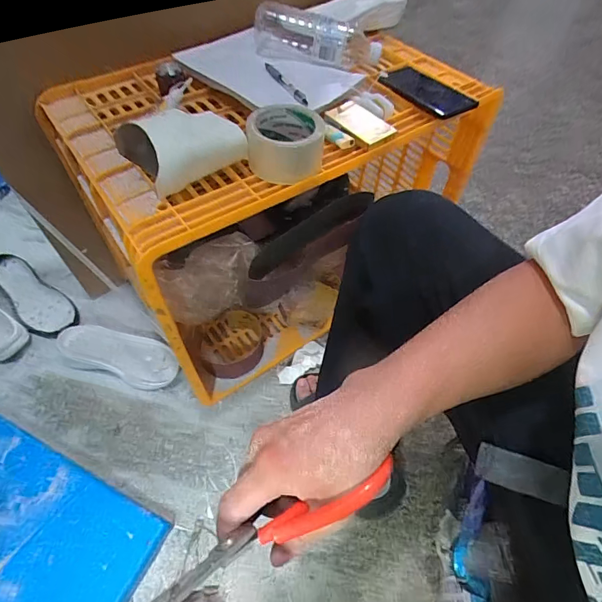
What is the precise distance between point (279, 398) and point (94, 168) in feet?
1.747

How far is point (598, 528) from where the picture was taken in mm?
230

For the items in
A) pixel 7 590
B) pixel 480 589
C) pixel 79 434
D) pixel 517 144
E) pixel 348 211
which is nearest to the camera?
pixel 480 589

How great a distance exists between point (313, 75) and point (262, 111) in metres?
0.255

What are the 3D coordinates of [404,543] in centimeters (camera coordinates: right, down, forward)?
(18.2, 42.6, 68.5)

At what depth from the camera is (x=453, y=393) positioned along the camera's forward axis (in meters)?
0.292

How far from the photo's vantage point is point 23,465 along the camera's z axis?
690mm

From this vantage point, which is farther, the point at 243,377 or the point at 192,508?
the point at 243,377

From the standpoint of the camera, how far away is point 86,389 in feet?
2.650

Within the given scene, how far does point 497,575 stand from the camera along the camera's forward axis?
48.1 centimetres

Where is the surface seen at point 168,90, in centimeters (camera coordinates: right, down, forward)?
(-19.6, -31.1, 57.3)

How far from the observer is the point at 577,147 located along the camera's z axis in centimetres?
133.4

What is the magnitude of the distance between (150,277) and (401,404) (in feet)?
1.030

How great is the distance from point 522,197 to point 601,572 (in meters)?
1.190

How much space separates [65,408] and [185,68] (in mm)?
674

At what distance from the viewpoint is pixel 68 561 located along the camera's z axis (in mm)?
605

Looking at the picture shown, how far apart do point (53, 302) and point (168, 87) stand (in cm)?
59.1

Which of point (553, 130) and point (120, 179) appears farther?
point (553, 130)

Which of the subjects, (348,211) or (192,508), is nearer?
(192,508)

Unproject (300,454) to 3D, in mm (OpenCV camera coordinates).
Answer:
(0, 96, 244)

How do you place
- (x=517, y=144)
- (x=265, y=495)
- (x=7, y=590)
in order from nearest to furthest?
(x=265, y=495)
(x=7, y=590)
(x=517, y=144)

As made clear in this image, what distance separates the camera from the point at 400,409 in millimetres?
266

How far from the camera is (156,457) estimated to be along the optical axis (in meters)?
0.738
